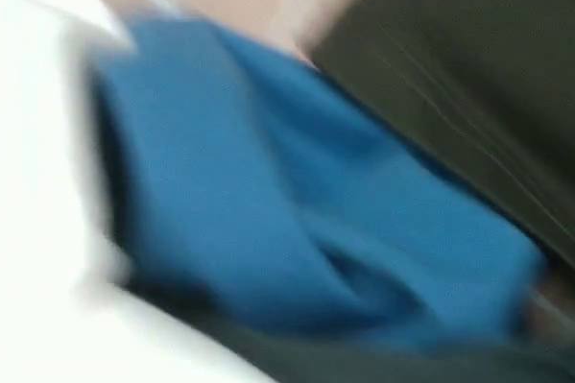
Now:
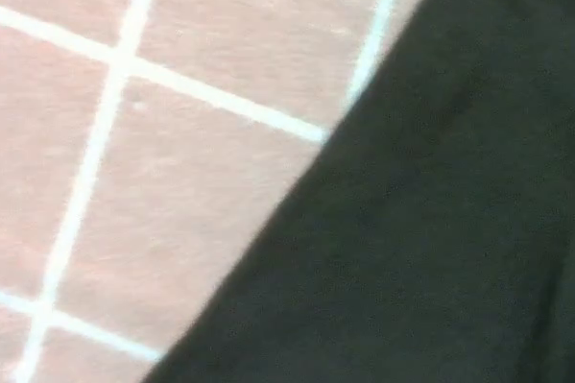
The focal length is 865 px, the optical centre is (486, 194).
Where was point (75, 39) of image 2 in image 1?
out of view
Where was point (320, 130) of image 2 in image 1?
out of view
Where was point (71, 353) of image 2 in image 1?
out of view
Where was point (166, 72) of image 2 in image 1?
out of view
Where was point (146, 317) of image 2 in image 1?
out of view
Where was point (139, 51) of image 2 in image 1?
out of view
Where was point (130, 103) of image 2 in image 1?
out of view
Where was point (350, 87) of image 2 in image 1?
out of view
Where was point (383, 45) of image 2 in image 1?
out of view
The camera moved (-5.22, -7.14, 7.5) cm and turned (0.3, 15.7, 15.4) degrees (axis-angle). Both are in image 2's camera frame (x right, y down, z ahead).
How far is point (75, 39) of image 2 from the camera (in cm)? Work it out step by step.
Match in image 1: out of view, so can't triangulate
Depth by eye ≈ 14.5 cm
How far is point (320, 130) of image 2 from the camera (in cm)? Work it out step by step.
Match in image 1: out of view, so can't triangulate
Depth by eye ≈ 14.5 cm
